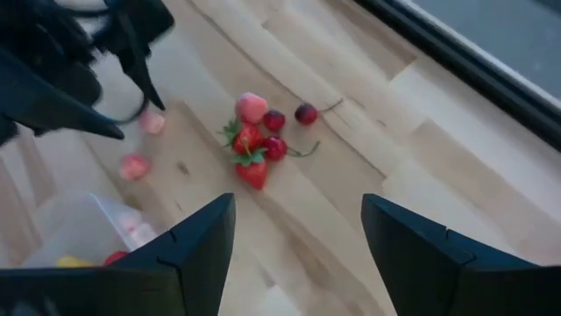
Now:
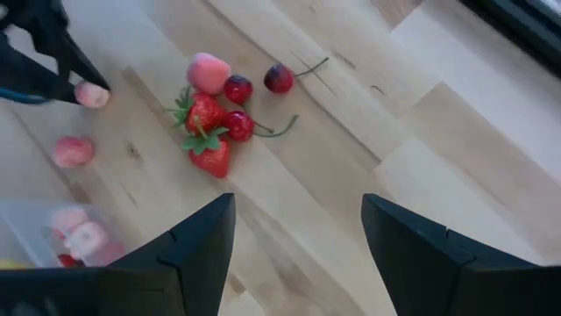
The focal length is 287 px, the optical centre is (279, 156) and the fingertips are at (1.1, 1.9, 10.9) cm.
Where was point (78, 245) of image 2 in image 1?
[133, 242]
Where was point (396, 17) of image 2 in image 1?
[392, 72]
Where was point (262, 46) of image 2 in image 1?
[292, 90]
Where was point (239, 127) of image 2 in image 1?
[276, 148]
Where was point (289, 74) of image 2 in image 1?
[314, 110]
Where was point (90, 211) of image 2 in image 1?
[143, 216]
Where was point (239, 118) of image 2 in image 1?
[276, 141]
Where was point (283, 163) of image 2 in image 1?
[308, 178]
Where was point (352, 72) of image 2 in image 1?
[362, 110]
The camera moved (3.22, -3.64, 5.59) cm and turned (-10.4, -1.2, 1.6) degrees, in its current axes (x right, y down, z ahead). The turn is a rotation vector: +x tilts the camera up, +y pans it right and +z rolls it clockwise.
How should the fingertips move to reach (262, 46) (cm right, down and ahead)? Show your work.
In image 1: (292, 90)
Lens distortion: small
Without the rotation = (292, 90) rotated by (10.4, 1.2, -1.6) degrees = (296, 32)
Disparity in x = 296 - 262 = 34 px
Pixels from centre = 296 - 279 = 17 px
Depth = (focal length * move right - pixels from centre * move ahead) / disparity = (287 * 3.22 - 17 * 5.59) / 34 = (924.14 - 95.03) / 34 = 829.11 / 34 = 24.4 cm
Right of the camera = (x - centre x) * depth / focal length = (262 - 279) * 24.4 / 287 = -1.4 cm
Down from the camera = (y - centre y) * depth / focal length = (46 - 156) * 24.4 / 287 = -9.4 cm
Offset = (right, down, depth) - fingertips = (-1.4, -9.4, 24.4) - (1.1, 1.9, 10.9) = (-2.5, -11.3, 13.5) cm
If I closed now, would that point be between the fingertips? no
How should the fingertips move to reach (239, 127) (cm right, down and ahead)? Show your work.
In image 1: (276, 148)
Lens distortion: small
Without the rotation = (276, 148) rotated by (10.4, 1.2, -1.6) degrees = (281, 95)
Disparity in x = 281 - 239 = 42 px
Pixels from centre = 281 - 279 = 2 px
Depth = (focal length * move right - pixels from centre * move ahead) / disparity = (287 * 3.22 - 2 * 5.59) / 42 = (924.14 - 11.18) / 42 = 912.96 / 42 = 21.7 cm
Right of the camera = (x - centre x) * depth / focal length = (239 - 279) * 21.7 / 287 = -3.0 cm
Down from the camera = (y - centre y) * depth / focal length = (127 - 156) * 21.7 / 287 = -2.2 cm
Offset = (right, down, depth) - fingertips = (-3.0, -2.2, 21.7) - (1.1, 1.9, 10.9) = (-4.1, -4.1, 10.8) cm
If I closed now, would that point be between the fingertips? no
